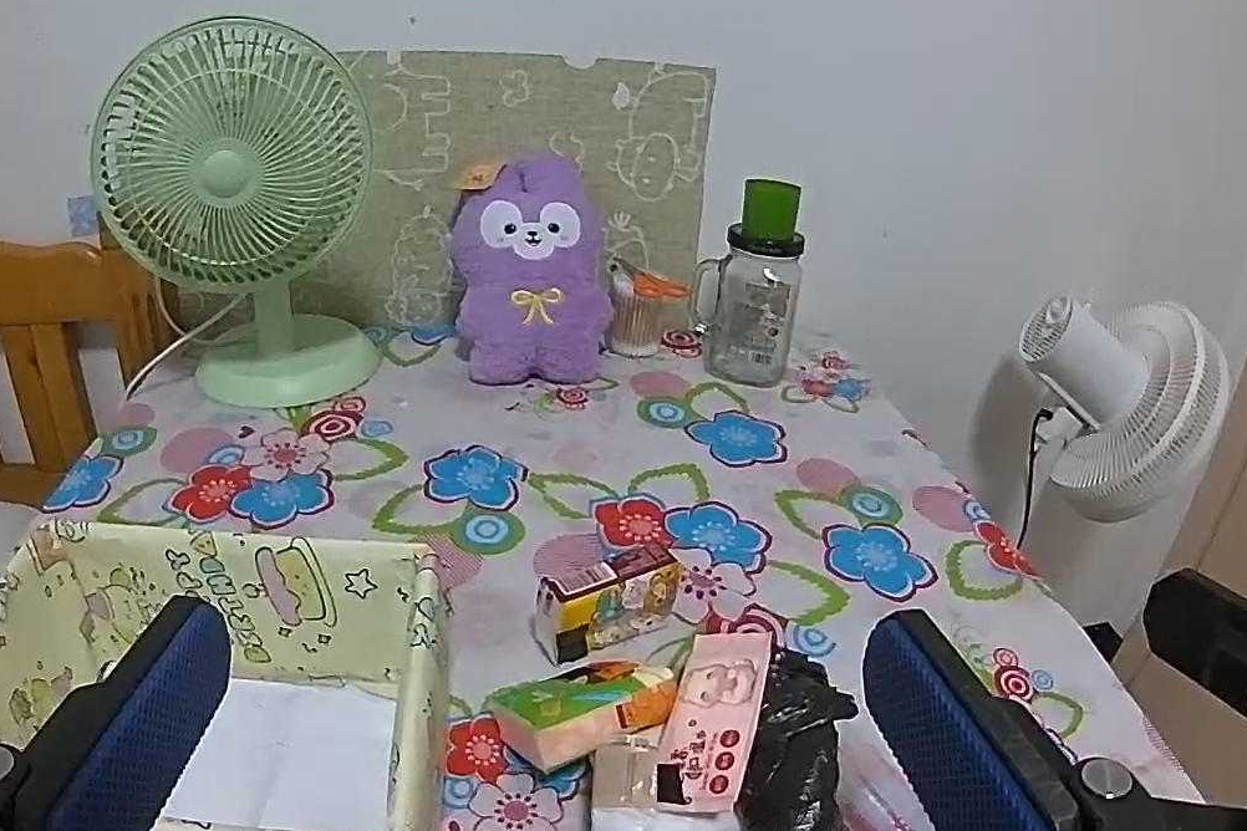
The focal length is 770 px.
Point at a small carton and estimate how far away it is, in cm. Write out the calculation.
Location: (620, 596)
Opposite edges: (535, 628), (678, 577)
Apparent size = √((678 - 535)² + (628 - 577)²) = 152 px
Physical size ≈ 8.0 cm
Distance from the camera = focal length × physical size / apparent size = 770 × 8.0 / 152 = 40.5 cm
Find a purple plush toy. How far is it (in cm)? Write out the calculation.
Location: (537, 305)
Opposite edges: (465, 278), (601, 265)
Apparent size = √((601 - 465)² + (278 - 265)²) = 137 px
Physical size ≈ 12.5 cm
Distance from the camera = focal length × physical size / apparent size = 770 × 12.5 / 137 = 70.3 cm
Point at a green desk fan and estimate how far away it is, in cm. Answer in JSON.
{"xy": [233, 131], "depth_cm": 49.0}
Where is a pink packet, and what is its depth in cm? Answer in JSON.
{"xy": [709, 725], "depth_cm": 30.1}
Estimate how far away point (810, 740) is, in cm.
29.1
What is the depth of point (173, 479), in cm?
52.1
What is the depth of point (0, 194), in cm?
68.5
